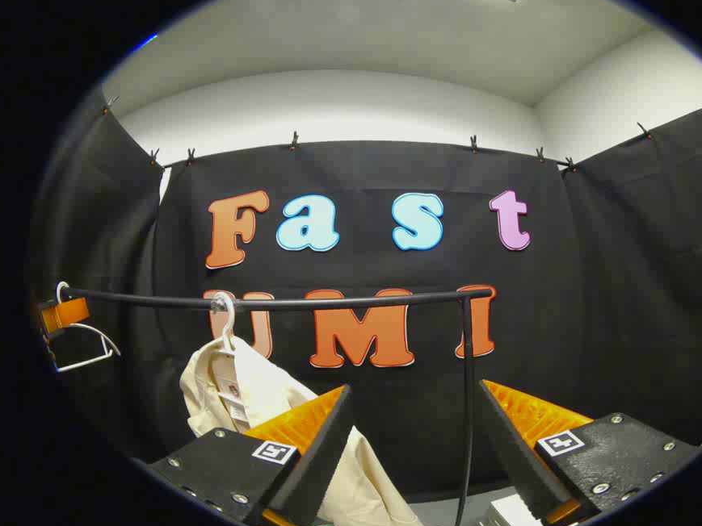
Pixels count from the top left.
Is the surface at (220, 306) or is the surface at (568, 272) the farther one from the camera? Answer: The surface at (568, 272).
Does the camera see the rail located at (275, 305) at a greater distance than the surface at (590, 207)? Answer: Nope.
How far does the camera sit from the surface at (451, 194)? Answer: 1.012 m.
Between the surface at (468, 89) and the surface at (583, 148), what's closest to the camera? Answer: The surface at (583, 148).
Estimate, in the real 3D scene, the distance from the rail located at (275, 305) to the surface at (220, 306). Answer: 0.089 m.
